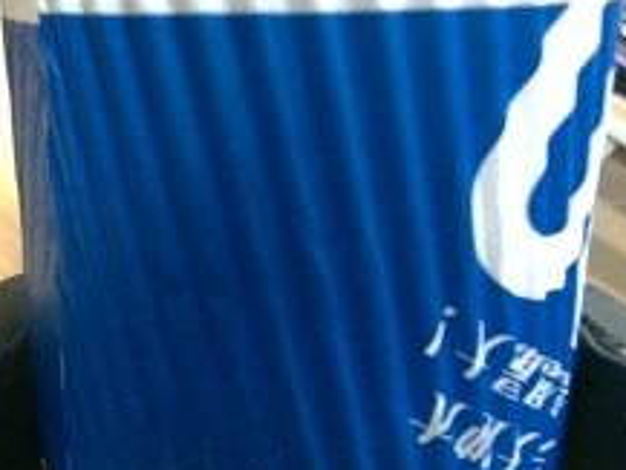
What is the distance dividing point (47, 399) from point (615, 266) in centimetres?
158.1

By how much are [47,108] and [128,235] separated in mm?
12

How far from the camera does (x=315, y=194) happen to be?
4.9 centimetres

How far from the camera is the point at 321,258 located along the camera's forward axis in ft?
0.166

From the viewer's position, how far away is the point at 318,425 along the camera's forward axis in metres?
0.054

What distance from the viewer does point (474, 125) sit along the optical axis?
0.051 metres

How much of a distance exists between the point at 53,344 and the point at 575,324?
0.173 feet

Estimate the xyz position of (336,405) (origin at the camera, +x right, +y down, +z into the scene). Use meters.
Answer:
(0.002, 0.015, 0.054)

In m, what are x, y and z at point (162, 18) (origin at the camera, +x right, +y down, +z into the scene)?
(-0.011, -0.016, 0.045)

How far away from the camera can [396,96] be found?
0.049 metres

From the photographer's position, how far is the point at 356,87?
4.8 centimetres

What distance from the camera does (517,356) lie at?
60 mm

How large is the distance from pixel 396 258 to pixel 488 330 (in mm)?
12

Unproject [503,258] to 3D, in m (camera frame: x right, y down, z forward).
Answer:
(0.016, 0.002, 0.056)

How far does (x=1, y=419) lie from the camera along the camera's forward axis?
0.066 meters

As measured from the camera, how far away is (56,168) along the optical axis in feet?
0.168
